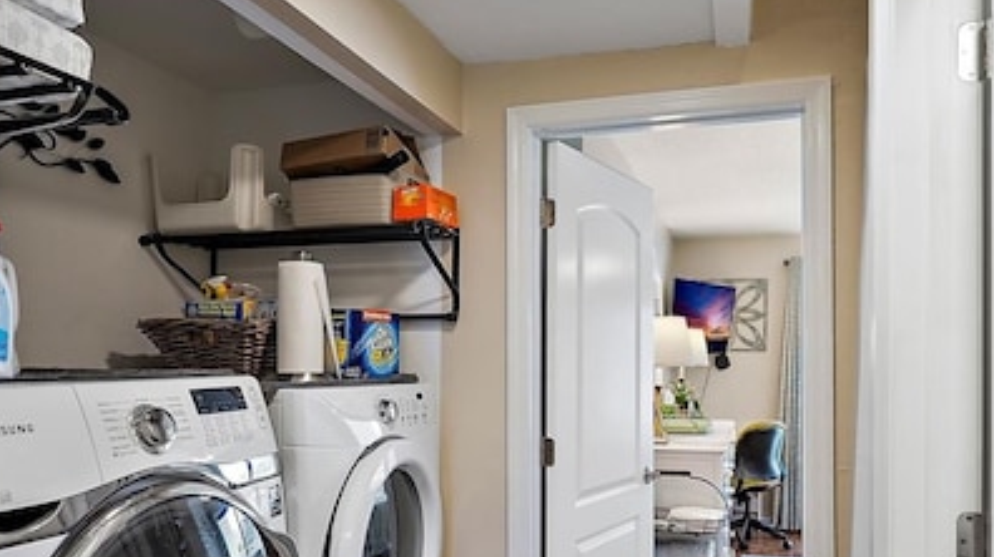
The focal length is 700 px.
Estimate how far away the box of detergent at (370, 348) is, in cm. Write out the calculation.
Opposite edges: (366, 308), (366, 378)
True size ≈ 19.1 cm
Apparent size = 378 - 308 = 70 px
Depth = focal length × true size / apparent size = 700 × 19.1 / 70 = 191.0 cm
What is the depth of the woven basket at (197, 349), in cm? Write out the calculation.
Opposite edges: (138, 330), (274, 335)
True size ≈ 32.7 cm
Apparent size = √((274 - 138)² + (335 - 330)²) = 136 px
Depth = focal length × true size / apparent size = 700 × 32.7 / 136 = 168.3 cm
